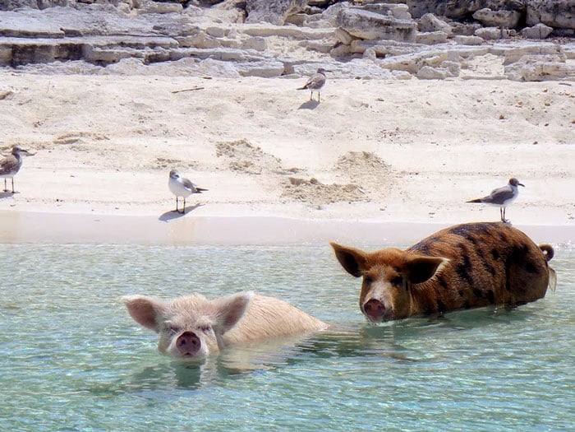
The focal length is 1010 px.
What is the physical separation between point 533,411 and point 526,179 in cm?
905

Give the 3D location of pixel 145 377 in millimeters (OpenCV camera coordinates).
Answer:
(-810, 920, 5789)

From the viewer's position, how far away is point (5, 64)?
19453 mm

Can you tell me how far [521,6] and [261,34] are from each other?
8189 millimetres

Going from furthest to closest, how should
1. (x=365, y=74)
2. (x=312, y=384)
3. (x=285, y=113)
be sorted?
1. (x=365, y=74)
2. (x=285, y=113)
3. (x=312, y=384)

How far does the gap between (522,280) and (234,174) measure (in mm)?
6540

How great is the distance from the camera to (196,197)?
42.9 ft

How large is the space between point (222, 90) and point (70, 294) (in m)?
10.0

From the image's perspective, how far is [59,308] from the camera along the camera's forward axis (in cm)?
759

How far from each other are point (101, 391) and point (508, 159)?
410 inches

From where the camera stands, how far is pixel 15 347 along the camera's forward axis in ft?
21.2

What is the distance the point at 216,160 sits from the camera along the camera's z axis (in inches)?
570

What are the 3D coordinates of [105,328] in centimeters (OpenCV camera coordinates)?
(-126, 78, 700)

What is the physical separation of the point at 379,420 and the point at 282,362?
1.18m

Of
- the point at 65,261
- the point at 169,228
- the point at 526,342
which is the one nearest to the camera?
the point at 526,342

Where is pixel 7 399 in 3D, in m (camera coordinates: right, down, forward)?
(-1.49, 0.97, 5.39)

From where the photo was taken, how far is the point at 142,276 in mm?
9031

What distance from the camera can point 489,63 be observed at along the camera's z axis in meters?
22.3

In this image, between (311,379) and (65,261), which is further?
(65,261)

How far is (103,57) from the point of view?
20.0 meters

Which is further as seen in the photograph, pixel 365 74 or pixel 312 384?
pixel 365 74

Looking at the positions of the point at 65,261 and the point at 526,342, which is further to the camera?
the point at 65,261

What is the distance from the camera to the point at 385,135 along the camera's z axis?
16.0 meters
